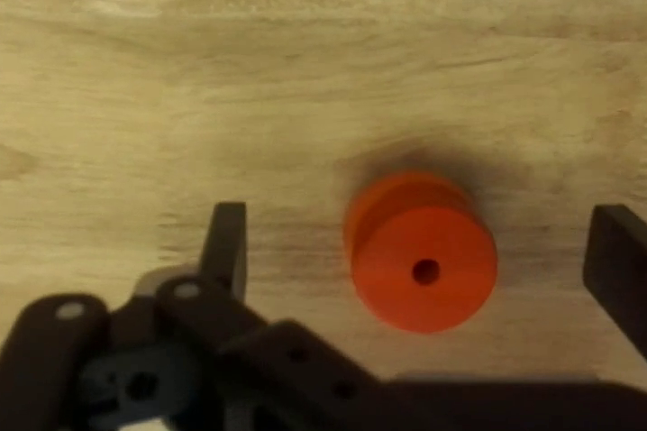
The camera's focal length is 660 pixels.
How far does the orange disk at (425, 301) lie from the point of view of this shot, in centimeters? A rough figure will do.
roughly 17 centimeters

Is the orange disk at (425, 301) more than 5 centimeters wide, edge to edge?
no

